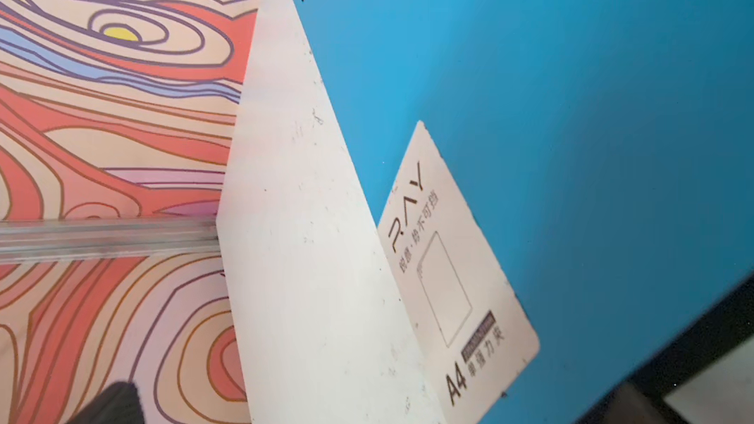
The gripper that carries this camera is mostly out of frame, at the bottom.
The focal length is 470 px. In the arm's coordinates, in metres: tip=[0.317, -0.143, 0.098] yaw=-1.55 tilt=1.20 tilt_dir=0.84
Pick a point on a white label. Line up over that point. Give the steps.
White label: at (472, 328)
Spot straight below the gripper: (627, 368)
Gap right in the picture ≈ -0.019 m
Gap up in the picture ≈ 0.010 m
Picture right, in the arm's axes = (cos(yaw), sin(yaw)) = (cos(-1.55), sin(-1.55)) = (0.021, -1.000)
Picture up, in the arm's axes = (-sin(yaw), cos(yaw)) = (1.000, 0.021)
Move = gap right × picture right + gap up × picture up = -0.019 × (0.021, -1.000) + 0.010 × (1.000, 0.021) = (0.010, 0.019) m
Target = tip + move = (0.317, -0.143) + (0.010, 0.019) = (0.327, -0.124) m
Distance to move = √(0.010² + 0.019²) = 0.021 m
Already lined up (within 0.02 m)? 0.021 ≥ 0.02, so no
